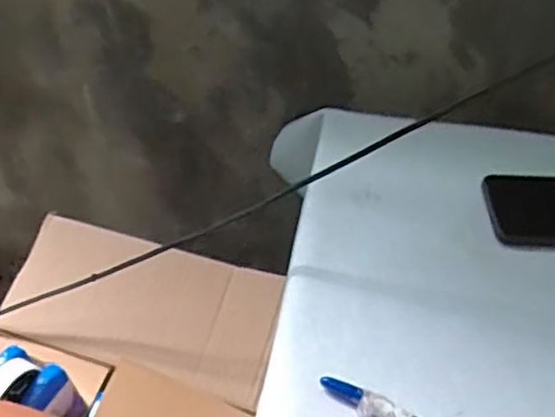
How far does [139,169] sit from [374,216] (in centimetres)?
53.7

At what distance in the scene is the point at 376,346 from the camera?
546mm

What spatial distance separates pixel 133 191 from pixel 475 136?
596 millimetres

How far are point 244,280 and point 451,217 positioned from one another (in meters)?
0.209

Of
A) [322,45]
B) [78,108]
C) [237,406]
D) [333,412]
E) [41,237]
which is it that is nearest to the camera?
[333,412]

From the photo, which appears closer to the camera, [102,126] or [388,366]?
[388,366]

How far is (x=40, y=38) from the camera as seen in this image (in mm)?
879

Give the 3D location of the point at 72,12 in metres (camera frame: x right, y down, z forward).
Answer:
(-0.258, -0.246, 0.829)

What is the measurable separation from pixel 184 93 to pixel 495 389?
61.0cm

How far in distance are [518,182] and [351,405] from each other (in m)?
0.291

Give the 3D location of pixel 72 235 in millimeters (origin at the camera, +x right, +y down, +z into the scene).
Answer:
(-230, 30, 730)

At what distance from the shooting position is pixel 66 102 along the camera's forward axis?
3.249ft

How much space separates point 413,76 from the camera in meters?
0.813

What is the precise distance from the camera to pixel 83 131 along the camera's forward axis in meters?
1.037

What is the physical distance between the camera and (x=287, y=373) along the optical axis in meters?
0.521

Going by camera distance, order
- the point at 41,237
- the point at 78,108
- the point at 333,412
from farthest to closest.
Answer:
1. the point at 78,108
2. the point at 41,237
3. the point at 333,412

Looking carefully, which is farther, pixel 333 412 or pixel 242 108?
pixel 242 108

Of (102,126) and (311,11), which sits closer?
(311,11)

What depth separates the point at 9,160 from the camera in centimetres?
109.6

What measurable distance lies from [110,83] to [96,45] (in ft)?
0.255

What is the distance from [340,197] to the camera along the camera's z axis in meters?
0.655

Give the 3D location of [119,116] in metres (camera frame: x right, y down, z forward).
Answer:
(-0.242, -0.139, 1.006)

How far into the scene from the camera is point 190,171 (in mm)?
1012
